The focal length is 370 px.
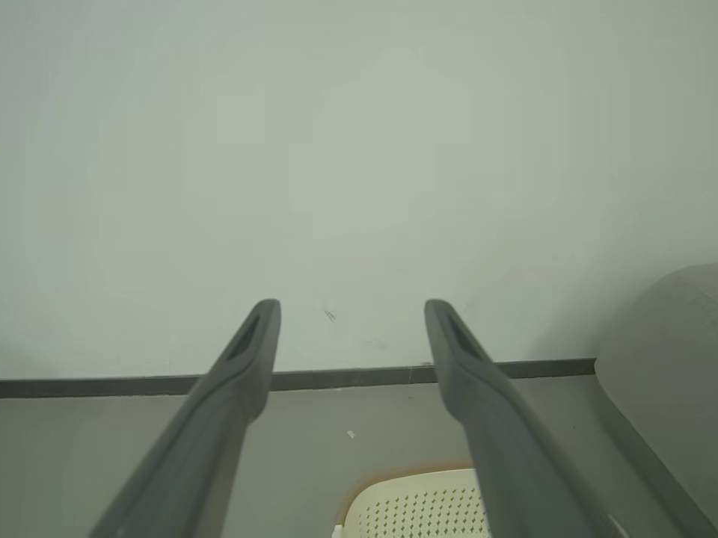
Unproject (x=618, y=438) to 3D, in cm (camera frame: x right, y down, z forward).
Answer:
(45.2, 29.7, 61.9)

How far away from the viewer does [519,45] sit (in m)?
0.446

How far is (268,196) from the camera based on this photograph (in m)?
0.526

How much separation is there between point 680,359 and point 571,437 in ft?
0.828

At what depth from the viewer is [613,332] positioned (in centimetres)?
57.3

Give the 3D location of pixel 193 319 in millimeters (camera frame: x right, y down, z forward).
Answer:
(-284, 87, 624)

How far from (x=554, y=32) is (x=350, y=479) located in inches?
27.18

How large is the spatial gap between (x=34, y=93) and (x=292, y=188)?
347 mm

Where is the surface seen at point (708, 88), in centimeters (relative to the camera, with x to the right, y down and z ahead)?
(50.0, -25.8, 48.1)

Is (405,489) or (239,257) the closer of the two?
(405,489)

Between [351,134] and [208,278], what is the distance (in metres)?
0.321

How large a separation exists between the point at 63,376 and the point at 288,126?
2.084 ft

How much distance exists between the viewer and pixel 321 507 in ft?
1.747

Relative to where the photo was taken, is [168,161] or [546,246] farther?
[546,246]

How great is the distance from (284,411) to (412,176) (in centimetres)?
47.3

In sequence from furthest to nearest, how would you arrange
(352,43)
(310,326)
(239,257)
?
(310,326), (239,257), (352,43)

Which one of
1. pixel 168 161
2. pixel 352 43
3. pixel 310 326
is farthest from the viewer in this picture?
pixel 310 326

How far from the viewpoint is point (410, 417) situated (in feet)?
2.191

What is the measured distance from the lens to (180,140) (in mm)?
478

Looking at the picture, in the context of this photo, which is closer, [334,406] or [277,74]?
[277,74]

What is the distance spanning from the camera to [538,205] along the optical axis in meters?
0.560

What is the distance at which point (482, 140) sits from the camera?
0.504 metres

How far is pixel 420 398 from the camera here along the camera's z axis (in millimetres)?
703
